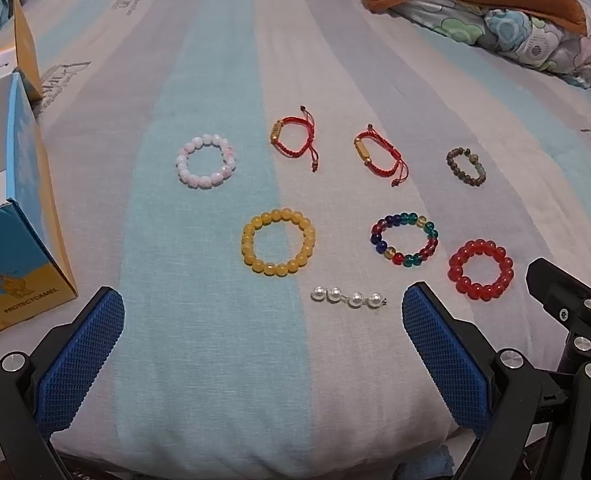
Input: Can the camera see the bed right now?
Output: Yes
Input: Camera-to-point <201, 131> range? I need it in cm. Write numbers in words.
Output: Thirty-eight centimetres
